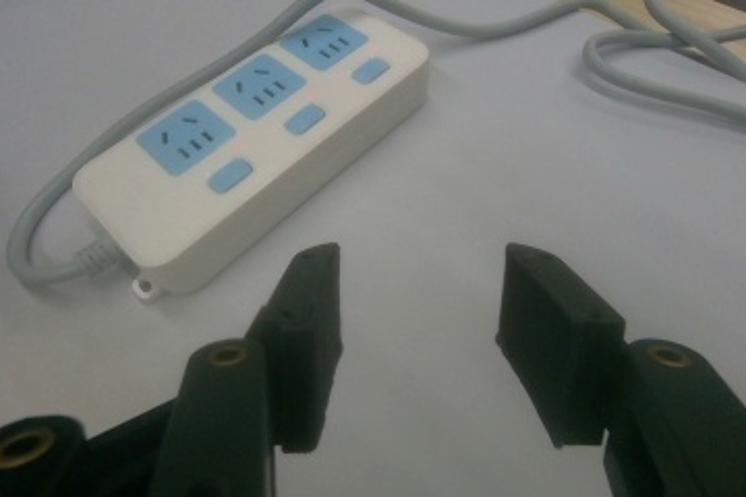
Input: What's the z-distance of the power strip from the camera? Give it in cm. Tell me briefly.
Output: Close to 19.3 centimetres.
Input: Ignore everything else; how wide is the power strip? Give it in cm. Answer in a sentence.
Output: I'd estimate 7.4 centimetres.
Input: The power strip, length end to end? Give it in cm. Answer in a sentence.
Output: It's 16.4 centimetres long.
